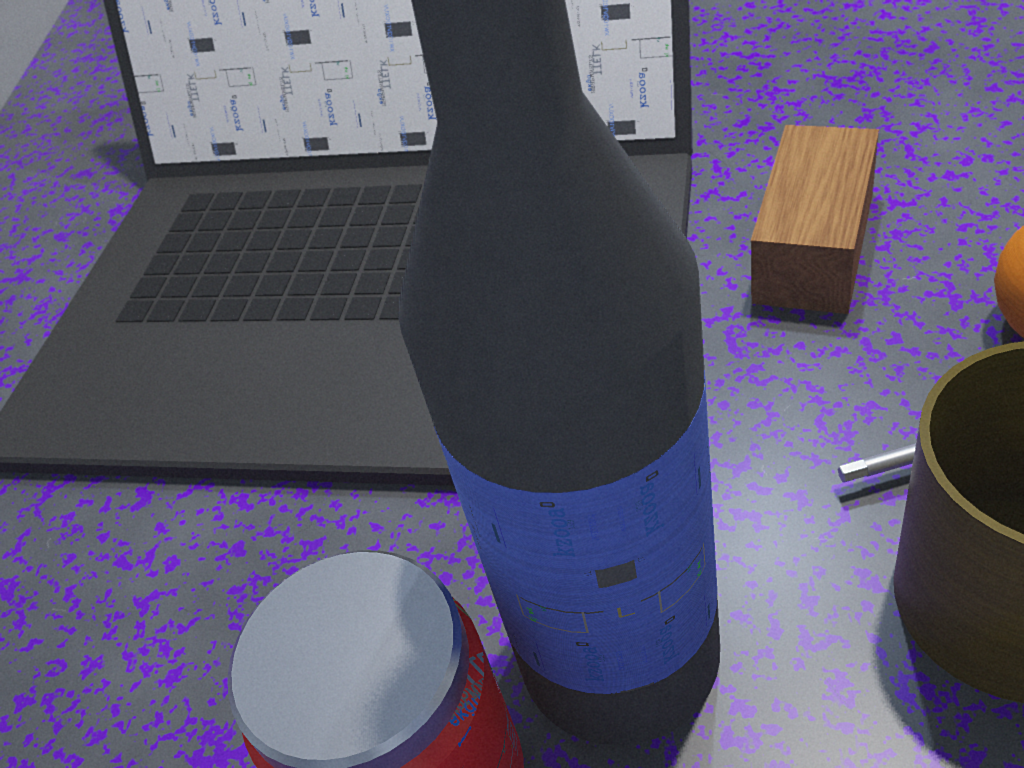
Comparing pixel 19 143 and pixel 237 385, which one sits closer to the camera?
pixel 237 385

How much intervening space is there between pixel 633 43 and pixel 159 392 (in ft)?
1.012

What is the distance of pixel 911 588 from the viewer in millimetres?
364

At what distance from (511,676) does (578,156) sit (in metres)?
0.238

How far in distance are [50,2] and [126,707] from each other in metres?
2.131

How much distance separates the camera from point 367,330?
52.4 centimetres

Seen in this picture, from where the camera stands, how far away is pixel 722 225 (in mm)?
550

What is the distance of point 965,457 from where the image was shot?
15.06 inches

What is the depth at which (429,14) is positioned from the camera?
7.76 inches

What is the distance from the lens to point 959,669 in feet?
1.179

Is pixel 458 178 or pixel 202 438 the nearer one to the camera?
pixel 458 178

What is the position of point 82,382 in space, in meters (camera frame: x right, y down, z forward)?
(-0.221, -0.001, 0.535)

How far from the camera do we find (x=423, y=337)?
24.6 cm

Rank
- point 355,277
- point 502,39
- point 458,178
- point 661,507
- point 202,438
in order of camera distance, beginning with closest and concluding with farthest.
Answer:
point 502,39 < point 458,178 < point 661,507 < point 202,438 < point 355,277

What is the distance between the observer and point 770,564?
1.338ft

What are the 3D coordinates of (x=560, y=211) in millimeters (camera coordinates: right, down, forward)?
(10, -36, 219)

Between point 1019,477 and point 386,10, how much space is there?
404 millimetres
